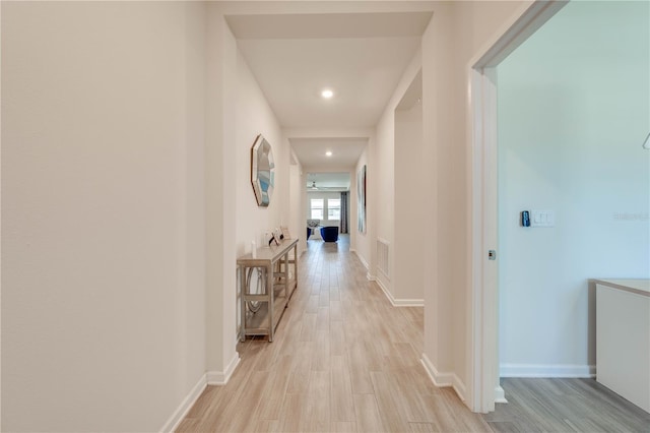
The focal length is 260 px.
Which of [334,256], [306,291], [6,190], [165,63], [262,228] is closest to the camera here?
[6,190]

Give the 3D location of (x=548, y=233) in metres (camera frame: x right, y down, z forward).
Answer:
(1.57, 0.12, 1.83)

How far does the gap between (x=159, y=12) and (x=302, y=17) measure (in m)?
0.91

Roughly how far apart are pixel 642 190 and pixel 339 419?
2.52 m

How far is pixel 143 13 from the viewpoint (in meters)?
1.15

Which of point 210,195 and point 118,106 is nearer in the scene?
point 118,106

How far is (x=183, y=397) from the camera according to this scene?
145 cm

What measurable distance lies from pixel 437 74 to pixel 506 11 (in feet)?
1.65

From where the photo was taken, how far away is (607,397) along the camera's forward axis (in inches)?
63.4

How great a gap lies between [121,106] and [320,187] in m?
12.6

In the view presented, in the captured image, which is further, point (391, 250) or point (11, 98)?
point (391, 250)

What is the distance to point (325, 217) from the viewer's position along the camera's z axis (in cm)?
1480

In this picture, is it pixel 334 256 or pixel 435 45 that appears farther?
pixel 334 256

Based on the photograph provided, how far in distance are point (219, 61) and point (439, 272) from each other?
2026 millimetres

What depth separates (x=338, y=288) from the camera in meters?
4.03

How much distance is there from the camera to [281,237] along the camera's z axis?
12.6ft

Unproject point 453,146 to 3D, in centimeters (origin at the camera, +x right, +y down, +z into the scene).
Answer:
(84, -45, 170)

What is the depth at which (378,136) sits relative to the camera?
4.34 m

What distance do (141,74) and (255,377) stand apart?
1875 mm

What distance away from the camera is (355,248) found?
7754 millimetres

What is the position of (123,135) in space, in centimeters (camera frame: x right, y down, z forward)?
(-80, -32, 103)

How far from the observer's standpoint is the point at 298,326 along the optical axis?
2.63 metres

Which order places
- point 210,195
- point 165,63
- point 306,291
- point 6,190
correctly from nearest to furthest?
point 6,190, point 165,63, point 210,195, point 306,291
